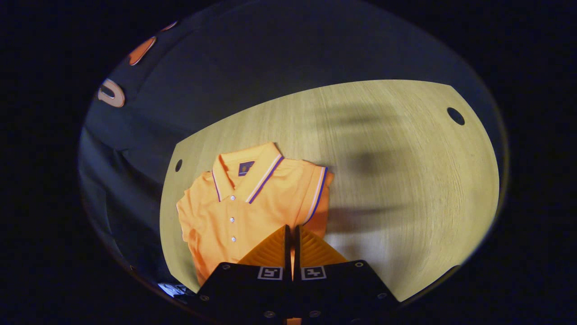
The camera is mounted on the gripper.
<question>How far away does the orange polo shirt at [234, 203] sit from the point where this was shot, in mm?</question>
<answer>244 mm</answer>
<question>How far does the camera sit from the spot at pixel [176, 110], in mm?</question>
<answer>317 mm</answer>
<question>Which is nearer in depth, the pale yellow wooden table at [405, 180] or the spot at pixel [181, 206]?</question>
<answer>the pale yellow wooden table at [405, 180]</answer>
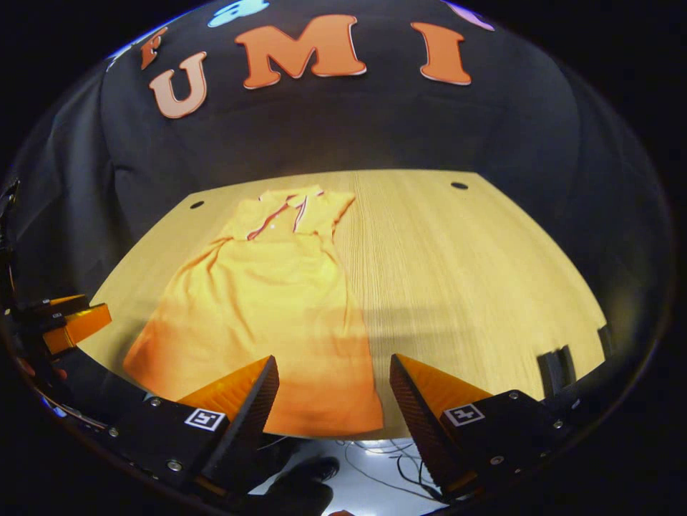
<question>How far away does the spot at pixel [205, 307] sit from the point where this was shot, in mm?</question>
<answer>271 mm</answer>
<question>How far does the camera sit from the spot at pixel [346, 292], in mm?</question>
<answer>290 mm</answer>
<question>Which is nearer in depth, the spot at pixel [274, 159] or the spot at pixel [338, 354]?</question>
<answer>the spot at pixel [338, 354]</answer>
